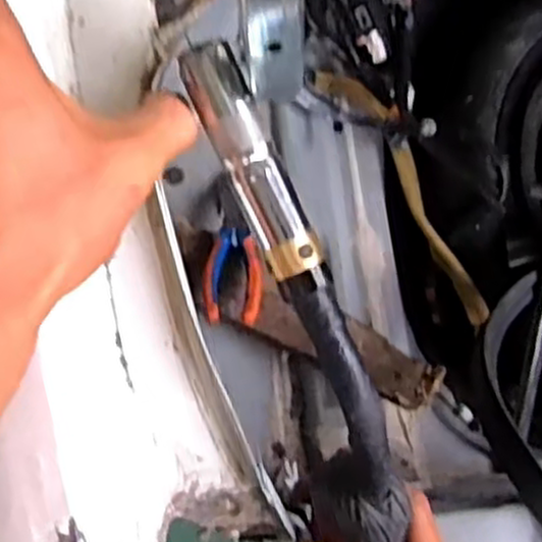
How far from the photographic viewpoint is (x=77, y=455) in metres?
0.31

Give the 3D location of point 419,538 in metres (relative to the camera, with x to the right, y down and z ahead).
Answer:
(0.073, 0.132, 0.378)

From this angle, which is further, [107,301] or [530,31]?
[530,31]

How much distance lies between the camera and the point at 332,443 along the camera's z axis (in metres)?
0.80

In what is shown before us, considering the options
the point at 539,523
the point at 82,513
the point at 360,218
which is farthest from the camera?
the point at 360,218

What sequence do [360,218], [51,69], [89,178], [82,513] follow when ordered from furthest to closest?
1. [360,218]
2. [51,69]
3. [82,513]
4. [89,178]

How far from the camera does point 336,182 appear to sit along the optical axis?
0.88 metres

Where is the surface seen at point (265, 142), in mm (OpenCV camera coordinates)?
(-2, -51, 319)

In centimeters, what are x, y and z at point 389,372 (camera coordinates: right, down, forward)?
(11.9, 10.1, 77.9)

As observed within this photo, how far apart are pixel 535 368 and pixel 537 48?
1.195 ft

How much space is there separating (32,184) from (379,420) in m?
0.16

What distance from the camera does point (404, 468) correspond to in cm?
81.2

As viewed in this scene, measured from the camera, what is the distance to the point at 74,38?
1.124 ft

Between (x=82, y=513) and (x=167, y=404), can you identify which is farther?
(x=167, y=404)

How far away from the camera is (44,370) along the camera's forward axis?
0.997 ft

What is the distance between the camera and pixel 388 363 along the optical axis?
0.78 m

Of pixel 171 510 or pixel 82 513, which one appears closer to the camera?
pixel 82 513

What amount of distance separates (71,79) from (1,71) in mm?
75

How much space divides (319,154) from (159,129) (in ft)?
1.95

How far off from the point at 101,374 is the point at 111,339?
0.052 feet

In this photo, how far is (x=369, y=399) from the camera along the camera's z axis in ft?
1.07

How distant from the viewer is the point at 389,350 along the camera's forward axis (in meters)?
0.79

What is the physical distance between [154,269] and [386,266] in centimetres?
55.8
